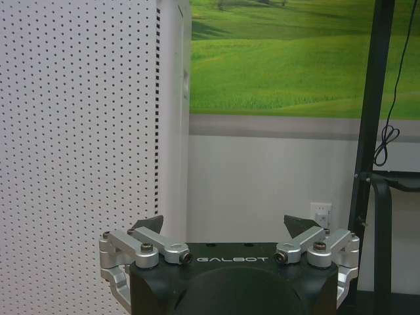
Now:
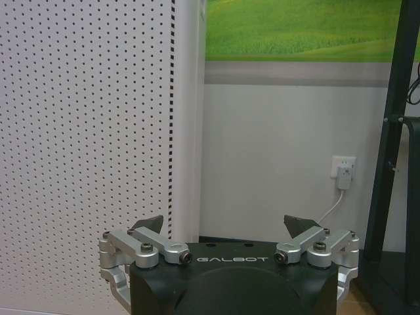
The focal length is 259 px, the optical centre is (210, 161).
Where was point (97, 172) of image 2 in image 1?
[88, 253]
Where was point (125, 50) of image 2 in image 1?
[114, 147]
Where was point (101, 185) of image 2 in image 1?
[92, 264]
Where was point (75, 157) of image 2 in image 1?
[67, 239]
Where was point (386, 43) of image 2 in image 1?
[356, 102]
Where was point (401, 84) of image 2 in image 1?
[369, 146]
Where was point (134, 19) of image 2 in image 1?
[122, 120]
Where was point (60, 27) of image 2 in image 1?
[53, 125]
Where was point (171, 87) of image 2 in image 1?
[156, 179]
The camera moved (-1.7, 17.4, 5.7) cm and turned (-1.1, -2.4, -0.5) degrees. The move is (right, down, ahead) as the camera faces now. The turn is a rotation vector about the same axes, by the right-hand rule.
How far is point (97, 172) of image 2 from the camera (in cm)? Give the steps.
Same point in image 1: (88, 253)
Lens distortion: small
Without the rotation = (88, 253) rotated by (1.1, 2.4, 0.5) degrees = (101, 245)
Parallax in y = 245 - 172 = 73 px
Pixels from centre = 245 - 161 = 84 px
Depth = (focal length · move down - pixels from centre · move ahead) / parallax = (259 · 17.4 - 84 · 5.7) / 73 = (4506.6 - 478.8) / 73 = 4027.8 / 73 = 55.2 cm
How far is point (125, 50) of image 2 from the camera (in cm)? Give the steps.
Same point in image 1: (114, 147)
Lens distortion: small
Without the rotation = (114, 147) rotated by (1.1, 2.4, 0.5) degrees = (126, 141)
Parallax in y = 141 - 50 = 91 px
Pixels from centre = 141 - 161 = -20 px
Depth = (focal length · move down - pixels from centre · move ahead) / parallax = (259 · 17.4 - (-20) · 5.7) / 91 = (4506.6 - (-114)) / 91 = 4620.6 / 91 = 50.8 cm
